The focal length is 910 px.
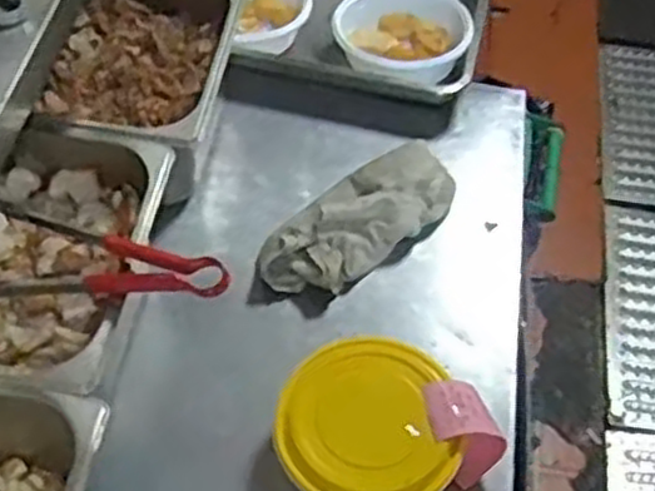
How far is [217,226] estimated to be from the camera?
1033mm

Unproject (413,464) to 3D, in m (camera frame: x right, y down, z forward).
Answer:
(0.075, 0.190, 0.781)

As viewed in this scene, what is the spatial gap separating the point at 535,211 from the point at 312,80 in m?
0.527

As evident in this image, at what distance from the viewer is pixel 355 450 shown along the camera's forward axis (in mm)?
785

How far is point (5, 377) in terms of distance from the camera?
2.402ft

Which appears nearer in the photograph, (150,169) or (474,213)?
(150,169)

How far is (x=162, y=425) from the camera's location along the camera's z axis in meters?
0.869

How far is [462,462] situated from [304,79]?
56.0cm

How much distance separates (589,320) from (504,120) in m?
0.915

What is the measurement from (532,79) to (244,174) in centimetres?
183.7

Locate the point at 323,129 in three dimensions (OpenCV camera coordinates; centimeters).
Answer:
(-0.4, -14.2, 112.3)

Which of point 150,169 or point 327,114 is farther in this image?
point 327,114

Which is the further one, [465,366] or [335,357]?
[465,366]

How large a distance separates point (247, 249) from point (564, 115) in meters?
1.803

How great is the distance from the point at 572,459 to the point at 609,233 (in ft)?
2.089

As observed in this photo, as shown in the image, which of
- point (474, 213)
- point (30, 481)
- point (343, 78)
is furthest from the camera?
point (343, 78)

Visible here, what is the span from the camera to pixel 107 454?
2.774 feet

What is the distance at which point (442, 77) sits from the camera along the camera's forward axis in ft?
3.696

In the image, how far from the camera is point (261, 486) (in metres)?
0.839

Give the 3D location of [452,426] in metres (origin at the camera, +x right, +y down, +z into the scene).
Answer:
(0.112, 0.162, 0.804)

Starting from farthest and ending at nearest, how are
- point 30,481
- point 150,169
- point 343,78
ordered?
point 343,78, point 150,169, point 30,481

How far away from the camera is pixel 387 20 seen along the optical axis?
1225mm

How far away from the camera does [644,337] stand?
1.985 meters
